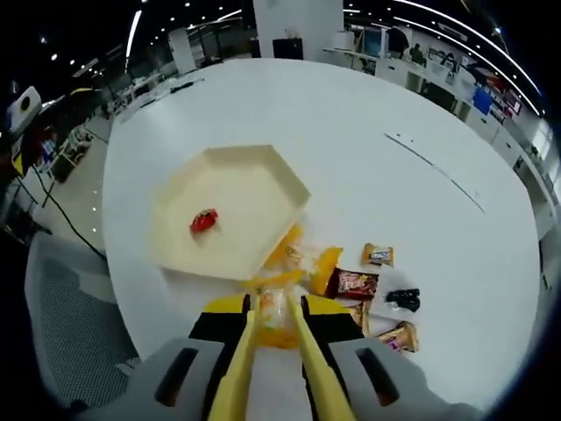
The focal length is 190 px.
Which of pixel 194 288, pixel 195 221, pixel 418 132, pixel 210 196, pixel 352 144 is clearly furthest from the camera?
pixel 418 132

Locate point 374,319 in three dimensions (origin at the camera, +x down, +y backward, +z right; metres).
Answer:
(0.104, -0.143, 0.097)

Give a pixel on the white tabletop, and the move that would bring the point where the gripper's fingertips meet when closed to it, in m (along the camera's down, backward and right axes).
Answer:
(368,114), offset (-0.311, -0.255, 0.224)

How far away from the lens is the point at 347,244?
0.671ft

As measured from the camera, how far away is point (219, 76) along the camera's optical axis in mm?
785

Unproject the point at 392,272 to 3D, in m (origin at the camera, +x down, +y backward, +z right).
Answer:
(0.062, -0.165, 0.124)

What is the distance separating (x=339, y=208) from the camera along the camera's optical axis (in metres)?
0.233

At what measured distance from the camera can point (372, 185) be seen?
25.0 cm

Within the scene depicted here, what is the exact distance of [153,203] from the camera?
273 millimetres

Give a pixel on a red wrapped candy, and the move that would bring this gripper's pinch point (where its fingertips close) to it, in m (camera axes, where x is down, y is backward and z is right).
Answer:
(203, 220), offset (-0.048, -0.091, -0.102)

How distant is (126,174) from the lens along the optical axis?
1.135ft

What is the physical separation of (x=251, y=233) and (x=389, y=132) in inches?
14.72

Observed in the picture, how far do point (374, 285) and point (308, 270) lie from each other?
2.83 inches

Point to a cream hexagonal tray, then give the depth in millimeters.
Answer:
[230,210], 241 millimeters

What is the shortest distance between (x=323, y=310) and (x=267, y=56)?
3432 mm

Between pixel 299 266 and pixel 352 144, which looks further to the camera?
pixel 352 144

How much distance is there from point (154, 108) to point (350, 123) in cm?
87.4

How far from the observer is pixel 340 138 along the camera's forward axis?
1.060ft

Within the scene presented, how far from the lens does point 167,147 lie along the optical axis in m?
0.374

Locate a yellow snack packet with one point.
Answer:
(273, 303)

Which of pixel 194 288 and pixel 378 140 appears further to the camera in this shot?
pixel 378 140
